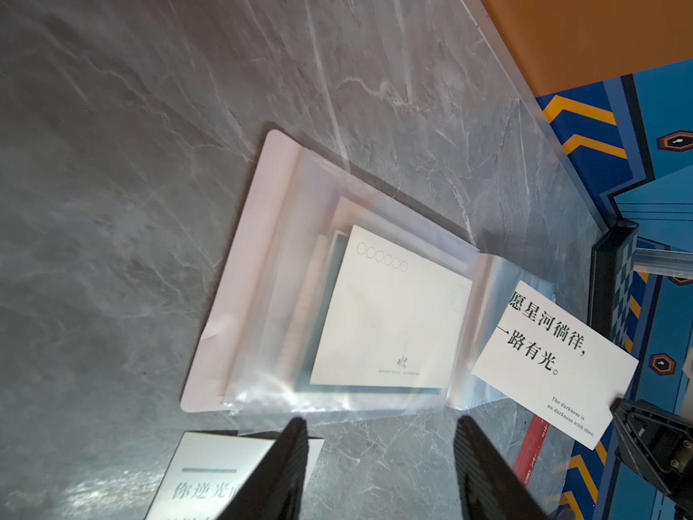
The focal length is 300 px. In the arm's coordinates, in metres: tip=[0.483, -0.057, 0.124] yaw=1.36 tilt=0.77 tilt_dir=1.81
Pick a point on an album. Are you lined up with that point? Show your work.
Album: at (244, 260)
Going straight down, the gripper lands at: (266, 333)
Offset right in the picture ≈ -0.009 m
Offset up in the picture ≈ 0.040 m
Picture right, in the arm's axes = (cos(yaw), sin(yaw)) = (cos(1.36), sin(1.36)) = (0.209, 0.978)
Picture up, in the arm's axes = (-sin(yaw), cos(yaw)) = (-0.978, 0.209)
Move = offset right × picture right + offset up × picture up = -0.009 × (0.209, 0.978) + 0.040 × (-0.978, 0.209) = (-0.041, 0.000) m
Goal = tip + move = (0.483, -0.057) + (-0.041, 0.000) = (0.442, -0.057) m
Length of the move = √((-0.041)² + 0.000²) = 0.041 m
Lined up (within 0.02 m)? 0.041 ≥ 0.02, so no
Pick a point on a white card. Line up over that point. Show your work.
White card: at (554, 357)
Going straight down, the gripper lands at: (266, 333)
Offset right in the picture ≈ 0.239 m
Offset up in the picture ≈ -0.063 m
Picture right, in the arm's axes = (cos(yaw), sin(yaw)) = (cos(1.36), sin(1.36)) = (0.209, 0.978)
Picture up, in the arm's axes = (-sin(yaw), cos(yaw)) = (-0.978, 0.209)
Move = offset right × picture right + offset up × picture up = 0.239 × (0.209, 0.978) + (-0.063) × (-0.978, 0.209) = (0.112, 0.221) m
Goal = tip + move = (0.483, -0.057) + (0.112, 0.221) = (0.595, 0.164) m
Length of the move = √(0.112² + 0.221²) = 0.248 m
Lined up before the move (within 0.02 m)? 0.248 ≥ 0.02, so no
